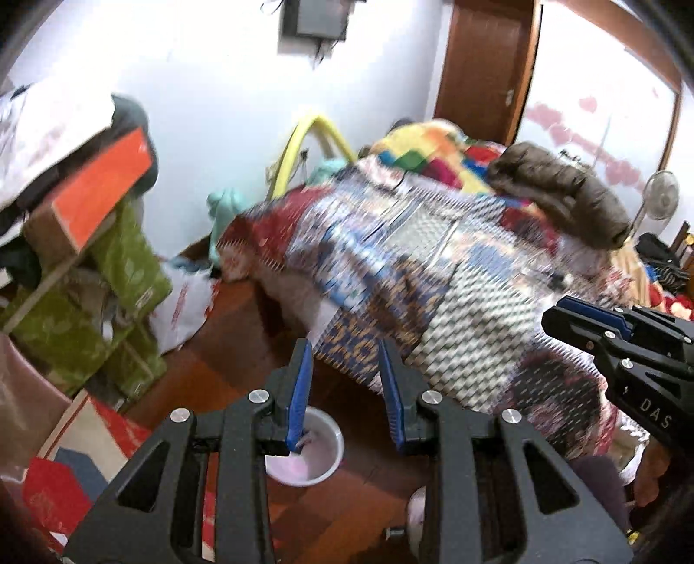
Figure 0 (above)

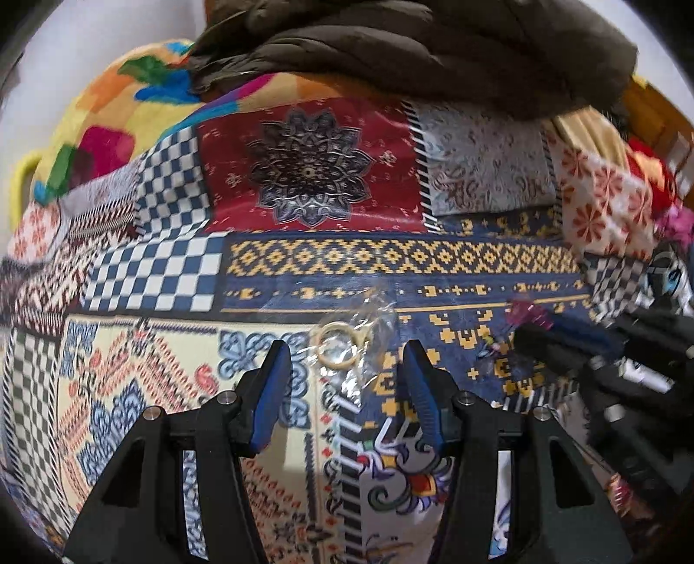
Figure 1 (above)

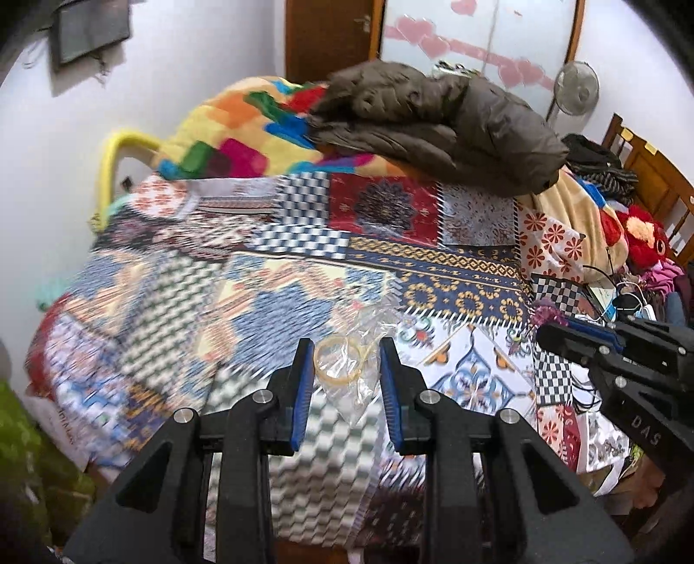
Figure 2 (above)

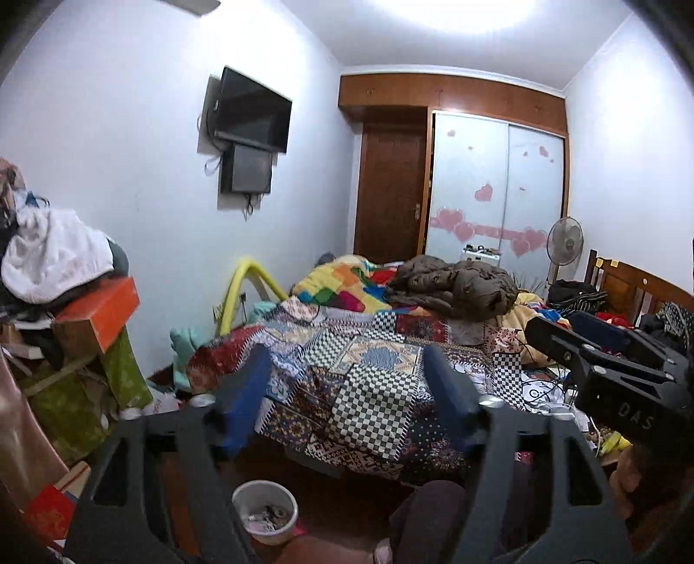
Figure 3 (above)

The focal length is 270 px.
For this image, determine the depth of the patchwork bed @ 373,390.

It's about 64.9 centimetres away.

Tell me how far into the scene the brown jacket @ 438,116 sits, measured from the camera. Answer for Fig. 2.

Roughly 37.5 centimetres from the viewpoint.

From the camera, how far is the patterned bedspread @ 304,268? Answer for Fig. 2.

About 36.4 centimetres from the camera.

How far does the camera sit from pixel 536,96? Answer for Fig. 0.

About 137.8 centimetres.

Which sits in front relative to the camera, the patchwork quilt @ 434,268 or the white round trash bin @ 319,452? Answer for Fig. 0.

The nearer one is the patchwork quilt.

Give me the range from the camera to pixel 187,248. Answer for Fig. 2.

Close to 37.7 centimetres.

